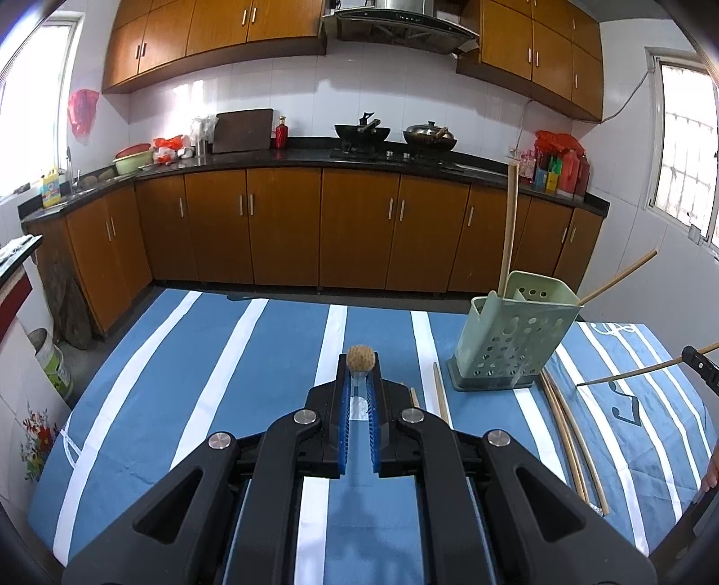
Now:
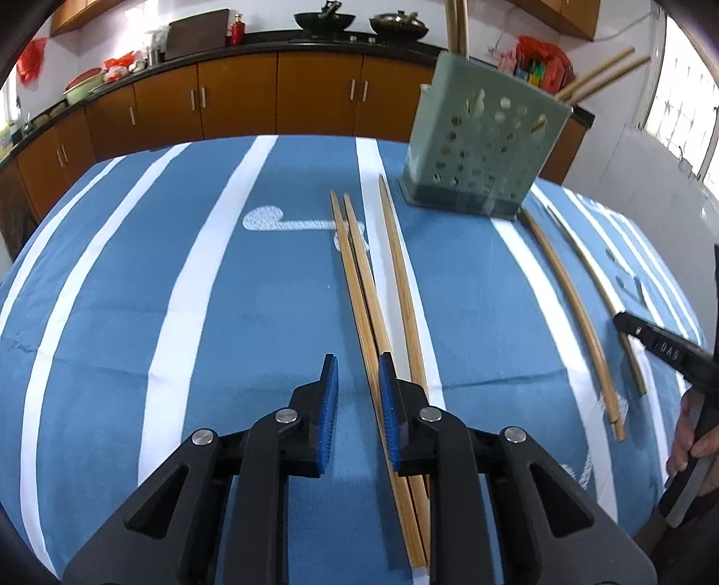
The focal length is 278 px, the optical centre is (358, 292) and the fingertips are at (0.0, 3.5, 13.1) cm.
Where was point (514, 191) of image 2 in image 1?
[534, 368]
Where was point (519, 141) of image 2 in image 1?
[540, 339]
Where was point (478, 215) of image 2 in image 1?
[505, 389]
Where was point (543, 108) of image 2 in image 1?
[561, 314]
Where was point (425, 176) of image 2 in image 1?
[469, 373]
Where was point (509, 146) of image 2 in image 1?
[532, 344]
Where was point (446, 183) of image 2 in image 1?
[484, 375]
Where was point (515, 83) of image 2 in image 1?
[542, 306]
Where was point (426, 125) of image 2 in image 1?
[475, 337]
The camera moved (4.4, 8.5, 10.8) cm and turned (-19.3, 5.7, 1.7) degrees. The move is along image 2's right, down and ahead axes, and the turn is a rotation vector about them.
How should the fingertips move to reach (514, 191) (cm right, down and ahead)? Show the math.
In image 1: (534, 368)
Lens distortion: too large to triangulate
Depth by eye ≈ 23.2 cm
Right of the camera ≈ 15.5 cm
Down from the camera ≈ -10.1 cm
From the fingertips = (right, down, depth) - fingertips = (15.5, -10.1, 23.2) - (0.0, 3.5, 13.1) = (15.5, -13.6, 10.1) cm
Between the fingers? no
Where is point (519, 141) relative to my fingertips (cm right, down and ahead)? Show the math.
In image 1: (540, 339)
Lens distortion: too large to triangulate
Depth by eye ≈ 18.6 cm
Right of the camera ≈ 14.1 cm
Down from the camera ≈ -13.2 cm
From the fingertips = (right, down, depth) - fingertips = (14.1, -13.2, 18.6) - (0.0, 3.5, 13.1) = (14.1, -16.7, 5.5) cm
Between the fingers? no
